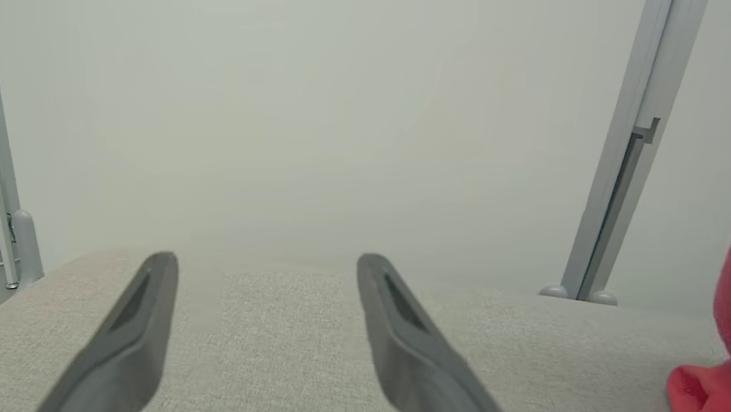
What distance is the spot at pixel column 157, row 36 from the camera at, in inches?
26.9
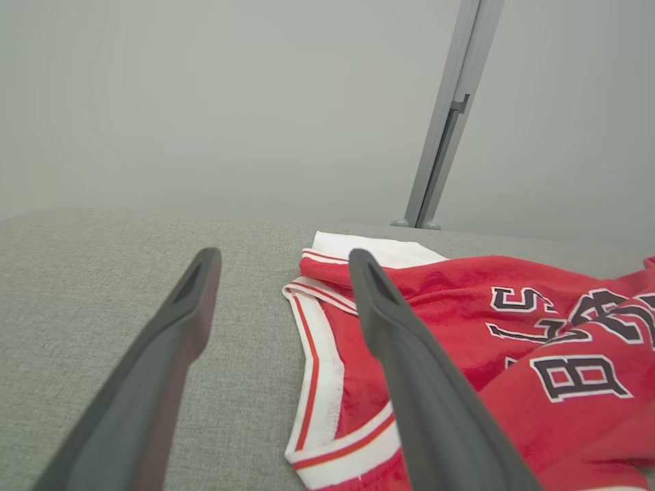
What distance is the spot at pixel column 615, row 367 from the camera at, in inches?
8.5
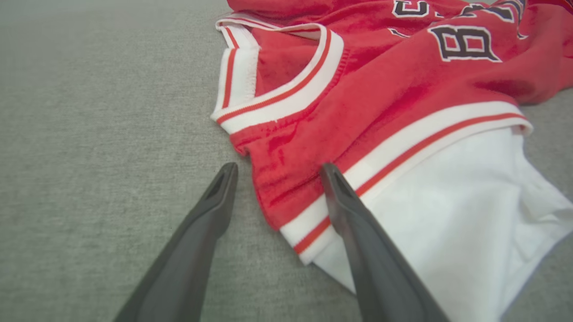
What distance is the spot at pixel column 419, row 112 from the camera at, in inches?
4.6
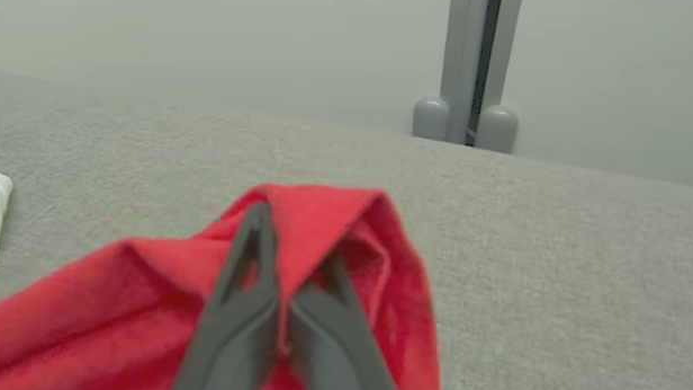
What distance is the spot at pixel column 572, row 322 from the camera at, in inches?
8.7
